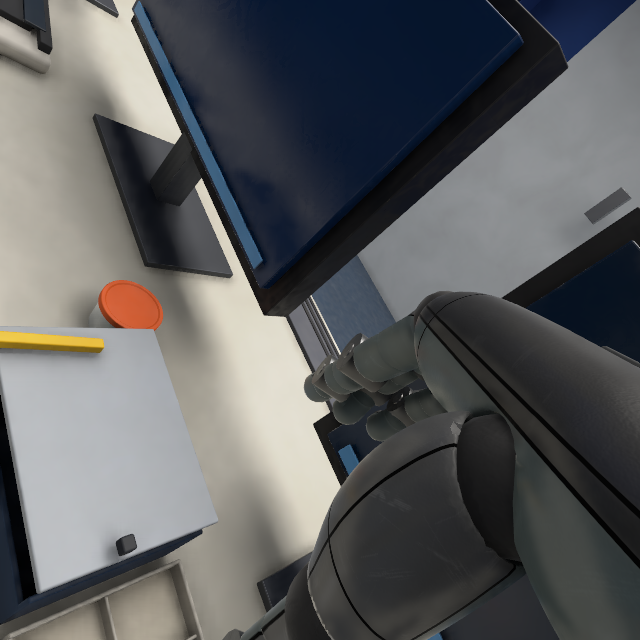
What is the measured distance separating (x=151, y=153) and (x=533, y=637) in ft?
3.14

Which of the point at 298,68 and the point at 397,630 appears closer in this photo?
the point at 397,630

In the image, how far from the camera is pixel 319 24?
585 millimetres

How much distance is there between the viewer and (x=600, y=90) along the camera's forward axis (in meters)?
2.50

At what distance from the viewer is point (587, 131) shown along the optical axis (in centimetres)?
253.2

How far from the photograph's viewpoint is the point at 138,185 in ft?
2.71

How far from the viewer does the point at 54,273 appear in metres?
0.61

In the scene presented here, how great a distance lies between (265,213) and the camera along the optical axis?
0.63 m

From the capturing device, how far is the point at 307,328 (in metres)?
0.95

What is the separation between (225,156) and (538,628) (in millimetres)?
683

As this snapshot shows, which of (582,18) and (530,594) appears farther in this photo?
(582,18)

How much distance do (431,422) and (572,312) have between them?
0.36 meters

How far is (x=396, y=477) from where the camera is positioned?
3.46 inches

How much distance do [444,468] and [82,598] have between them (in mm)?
485

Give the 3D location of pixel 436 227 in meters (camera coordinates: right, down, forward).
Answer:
(0.784, -0.622, 3.063)

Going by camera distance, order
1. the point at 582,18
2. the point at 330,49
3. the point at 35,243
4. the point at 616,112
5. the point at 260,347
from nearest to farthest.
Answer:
the point at 330,49 < the point at 35,243 < the point at 260,347 < the point at 616,112 < the point at 582,18

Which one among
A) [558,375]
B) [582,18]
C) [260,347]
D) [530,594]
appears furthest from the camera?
[582,18]

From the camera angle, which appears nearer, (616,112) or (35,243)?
(35,243)

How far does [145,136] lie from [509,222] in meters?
2.39

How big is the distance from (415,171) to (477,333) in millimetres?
449

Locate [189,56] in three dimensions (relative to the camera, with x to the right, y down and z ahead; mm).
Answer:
(-217, -438, 756)

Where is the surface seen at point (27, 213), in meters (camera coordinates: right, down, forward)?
(-0.410, -0.149, 0.638)

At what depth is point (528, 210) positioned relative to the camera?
2708 millimetres
